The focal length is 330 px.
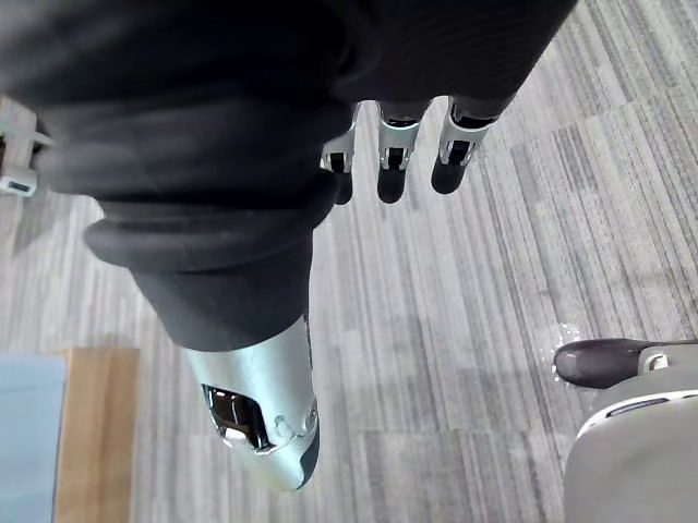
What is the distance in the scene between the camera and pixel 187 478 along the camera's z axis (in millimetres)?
882

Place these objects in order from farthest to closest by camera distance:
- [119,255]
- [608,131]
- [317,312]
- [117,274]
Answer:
[117,274] → [317,312] → [608,131] → [119,255]

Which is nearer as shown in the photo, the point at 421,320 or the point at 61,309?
the point at 421,320

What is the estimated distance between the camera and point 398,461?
0.625m

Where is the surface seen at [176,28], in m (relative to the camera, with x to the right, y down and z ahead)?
(-0.018, -0.027, 0.036)

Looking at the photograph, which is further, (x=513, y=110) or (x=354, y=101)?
(x=513, y=110)

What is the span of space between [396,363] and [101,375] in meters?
0.939

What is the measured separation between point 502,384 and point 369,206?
0.451m

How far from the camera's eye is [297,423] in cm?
7.9

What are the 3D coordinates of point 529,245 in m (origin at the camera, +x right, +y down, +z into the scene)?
(0.340, -0.051, 0.590)

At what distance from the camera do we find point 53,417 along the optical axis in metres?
0.908

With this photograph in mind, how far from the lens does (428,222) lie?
68.3 centimetres

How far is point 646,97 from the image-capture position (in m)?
0.551

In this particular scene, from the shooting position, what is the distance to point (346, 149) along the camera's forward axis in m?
0.133

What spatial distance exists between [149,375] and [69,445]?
0.258m

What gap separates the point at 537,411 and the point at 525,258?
10.10 inches

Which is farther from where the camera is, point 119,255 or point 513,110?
point 513,110

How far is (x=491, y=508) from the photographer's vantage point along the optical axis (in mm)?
537

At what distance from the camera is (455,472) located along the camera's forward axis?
0.576 metres

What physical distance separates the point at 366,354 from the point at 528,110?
1.922 feet

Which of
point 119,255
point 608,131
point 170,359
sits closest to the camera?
point 119,255

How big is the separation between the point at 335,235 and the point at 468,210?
303mm

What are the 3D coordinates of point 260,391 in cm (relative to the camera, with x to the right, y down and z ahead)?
(-1.7, 2.5, 6.9)
